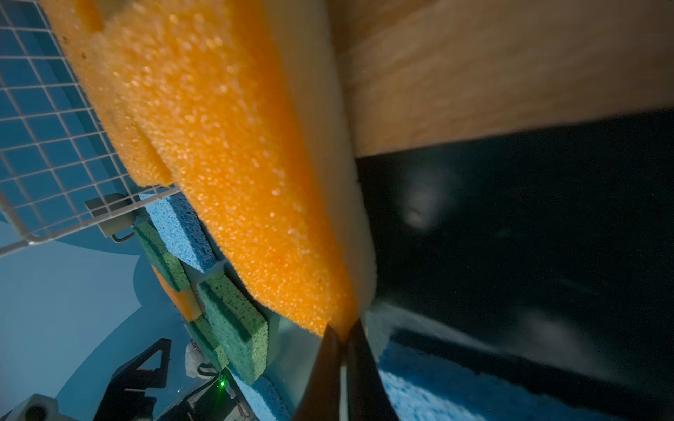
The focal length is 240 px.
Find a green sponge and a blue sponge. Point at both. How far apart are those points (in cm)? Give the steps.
Green sponge: pixel (167, 264), depth ~ 33.1 cm
Blue sponge: pixel (171, 212), depth ~ 19.6 cm
Difference in the image plane ~ 12.5 cm
Depth difference = 33.1 - 19.6 = 13.5 cm
Total distance = sqrt(difference in the image plane**2 + depth difference**2) = sqrt(12.5**2 + 13.5**2) = 18.4 cm
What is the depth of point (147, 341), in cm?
65.2
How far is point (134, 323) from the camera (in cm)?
61.7
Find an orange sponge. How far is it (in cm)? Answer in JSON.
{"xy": [73, 16], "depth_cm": 9.3}
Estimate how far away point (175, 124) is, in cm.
6.4
